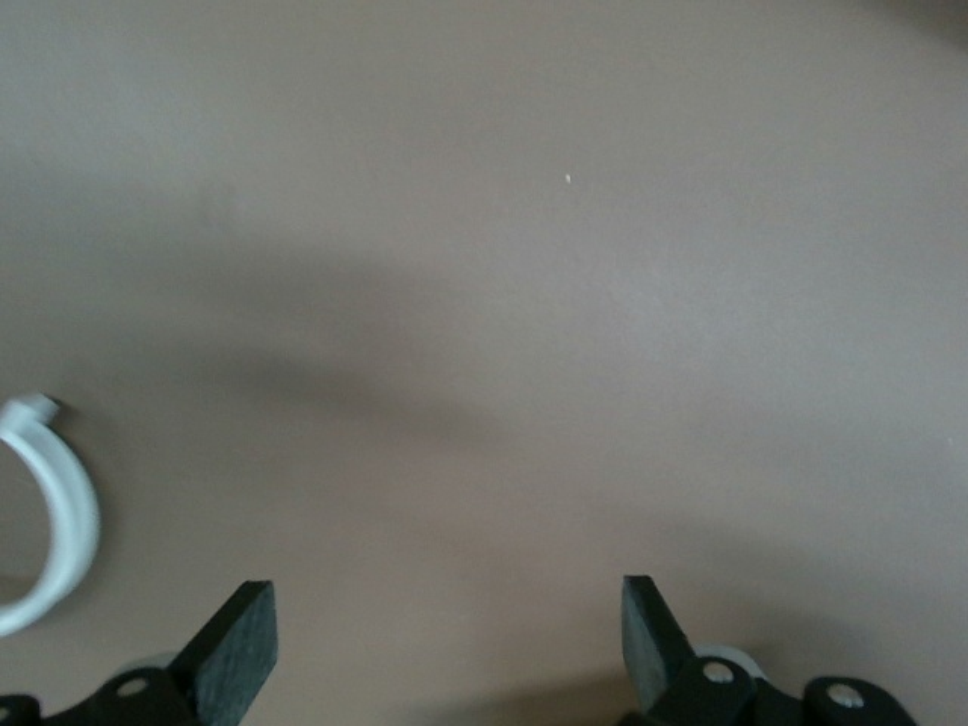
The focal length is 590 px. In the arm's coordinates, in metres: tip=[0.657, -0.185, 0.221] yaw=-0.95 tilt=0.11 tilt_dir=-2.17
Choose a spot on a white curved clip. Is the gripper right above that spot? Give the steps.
White curved clip: at (49, 457)
Where the gripper would land: (460, 401)
Gap right in the image ≈ -0.261 m
Gap up in the image ≈ -0.028 m
Image right, in the arm's axes = (cos(yaw), sin(yaw)) = (cos(-0.95), sin(-0.95)) = (0.582, -0.813)
Image up, in the arm's axes = (-sin(yaw), cos(yaw)) = (0.813, 0.582)
Move = gap right * image right + gap up * image up = -0.261 * (0.582, -0.813) + (-0.028) * (0.813, 0.582) = (-0.175, 0.196) m
New position = tip + move = (0.657, -0.185) + (-0.175, 0.196) = (0.482, 0.011) m
Length of the move = sqrt((-0.175)^2 + 0.196^2) = 0.263 m
Lined up (within 0.02 m)? 0.263 >= 0.02, so no
